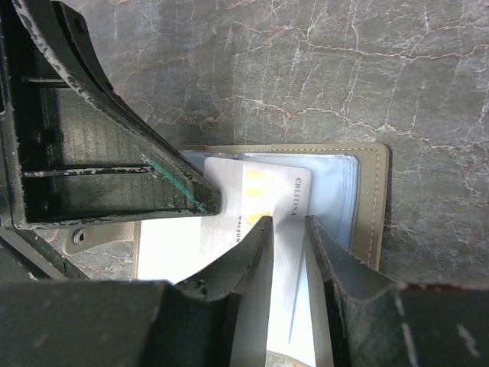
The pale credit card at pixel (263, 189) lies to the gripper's left.
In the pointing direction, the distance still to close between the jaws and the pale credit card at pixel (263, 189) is 21 millimeters.
